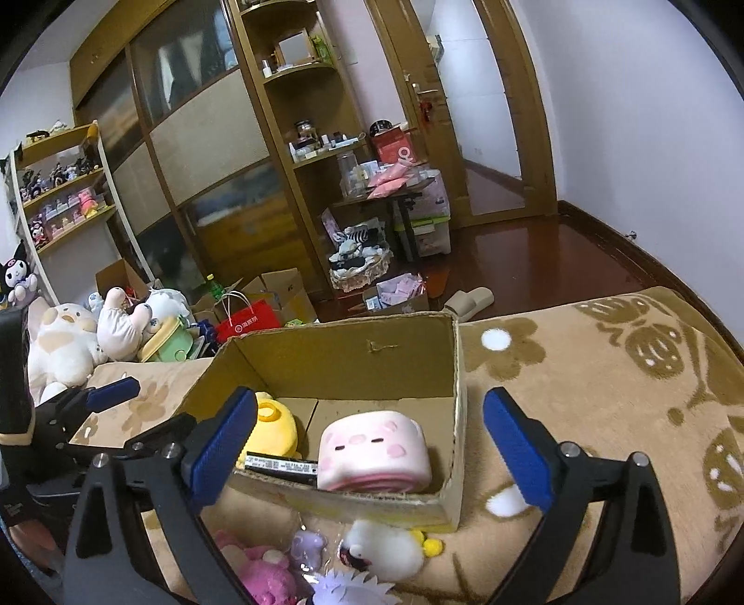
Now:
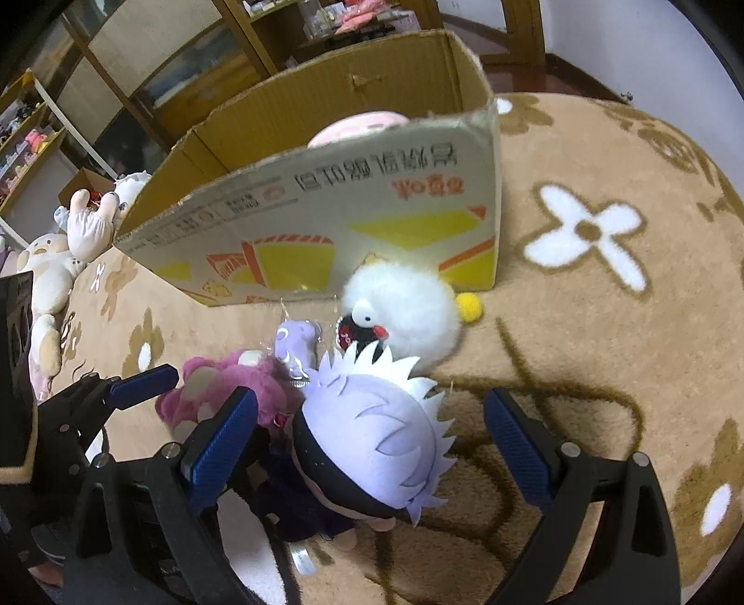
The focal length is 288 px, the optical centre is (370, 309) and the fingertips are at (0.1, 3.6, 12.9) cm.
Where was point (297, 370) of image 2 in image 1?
[307, 565]
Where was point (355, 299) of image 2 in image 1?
[352, 542]
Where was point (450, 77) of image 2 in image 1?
[451, 350]
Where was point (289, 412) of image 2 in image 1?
[299, 597]
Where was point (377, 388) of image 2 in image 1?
[366, 599]
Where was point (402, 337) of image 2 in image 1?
[382, 569]
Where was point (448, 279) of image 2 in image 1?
[420, 530]
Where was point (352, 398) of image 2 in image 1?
[346, 601]
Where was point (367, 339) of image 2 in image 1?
[359, 566]
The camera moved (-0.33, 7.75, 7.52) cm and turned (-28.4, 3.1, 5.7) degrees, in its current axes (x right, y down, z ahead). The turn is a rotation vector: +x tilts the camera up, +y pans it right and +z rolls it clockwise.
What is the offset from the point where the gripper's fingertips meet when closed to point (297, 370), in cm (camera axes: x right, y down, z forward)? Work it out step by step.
Match in image 1: (307, 565)
Lens distortion: too large to triangulate
Estimated depth ≈ 16.3 cm
Right of the camera ≈ -4.3 cm
Down from the camera ≈ 3.6 cm
From the fingertips = (right, down, depth) - fingertips = (-4.3, 3.6, 16.3) - (0.1, 3.6, 12.9) = (-4.4, 0.0, 3.4) cm
Is that point where the fingertips would close? no
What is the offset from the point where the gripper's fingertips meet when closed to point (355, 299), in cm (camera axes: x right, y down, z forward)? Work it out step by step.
Match in image 1: (352, 542)
Lens distortion: too large to triangulate
Estimated depth ≈ 13.6 cm
Right of the camera = (x - centre x) * depth / focal length = (355 - 370) * 13.6 / 288 = -0.7 cm
Down from the camera = (y - centre y) * depth / focal length = (299 - 309) * 13.6 / 288 = -0.5 cm
From the fingertips = (right, down, depth) - fingertips = (-0.7, -0.5, 13.6) - (0.1, 3.6, 12.9) = (-0.8, -4.1, 0.7) cm
Is that point where the fingertips would close? no
